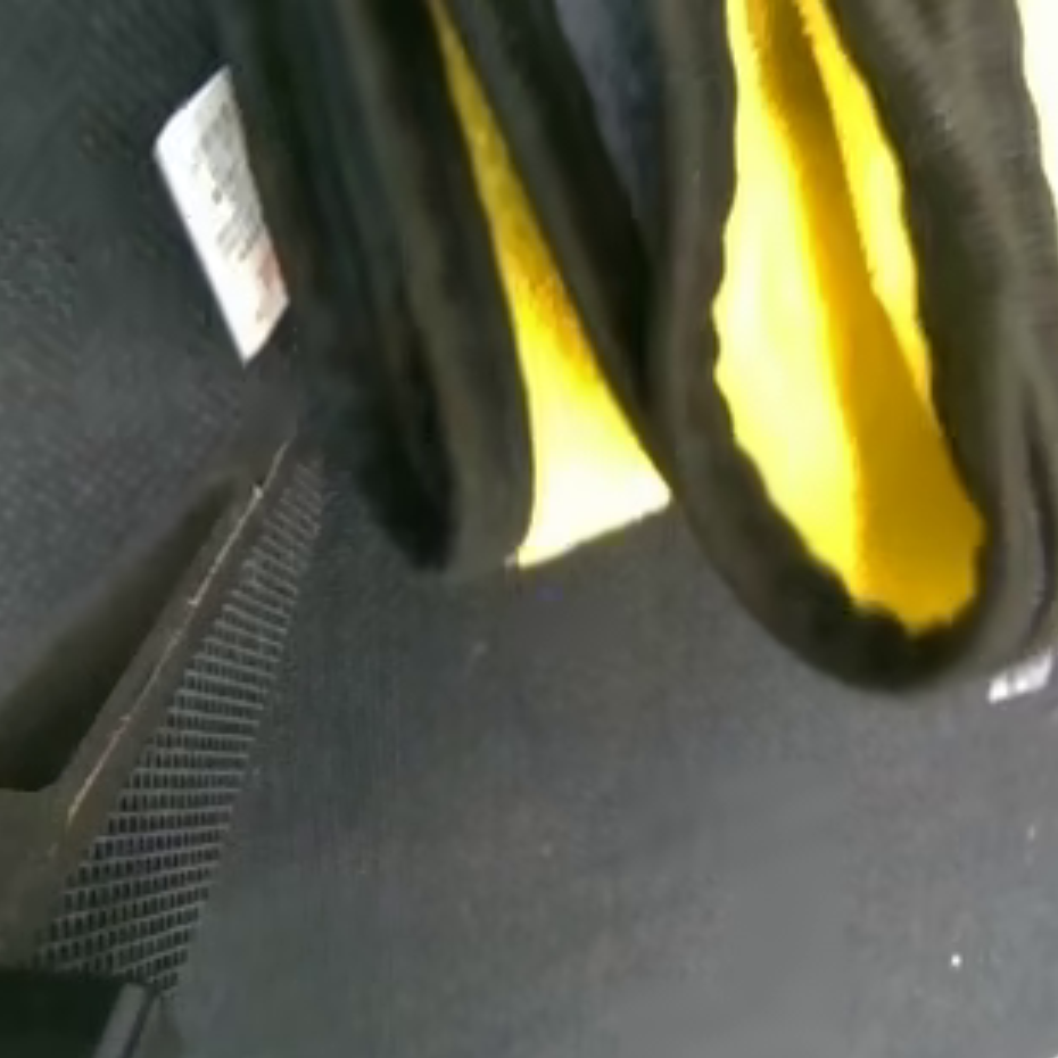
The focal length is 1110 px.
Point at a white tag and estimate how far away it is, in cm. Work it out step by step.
Pixel: (226, 206)
Endpoints: (189, 100), (253, 355)
Apparent size = √((253 − 189)² + (355 − 100)²) = 263 px
Actual size ≈ 2.6 cm
Distance from the camera = focal length × actual size / apparent size = 1110 × 2.6 / 263 = 11.0 cm
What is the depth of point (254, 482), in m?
0.118
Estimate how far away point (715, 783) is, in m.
0.198
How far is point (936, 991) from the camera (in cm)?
27.3
